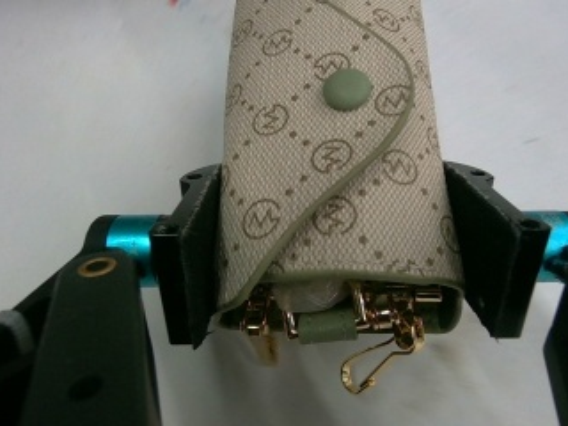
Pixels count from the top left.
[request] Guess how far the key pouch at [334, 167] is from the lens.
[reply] Around 8.5 cm
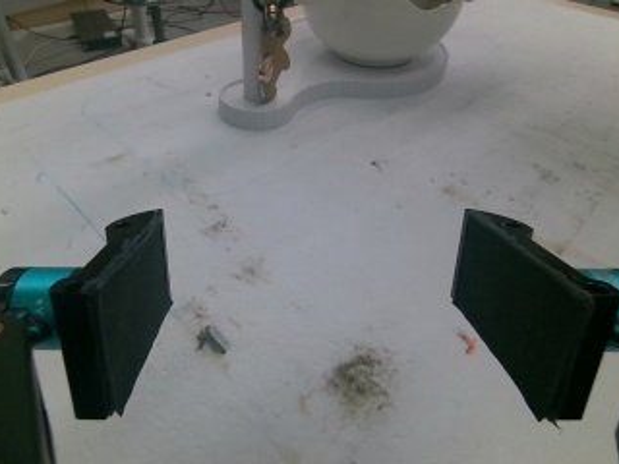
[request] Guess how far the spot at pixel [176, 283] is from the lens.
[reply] Around 20.5 cm
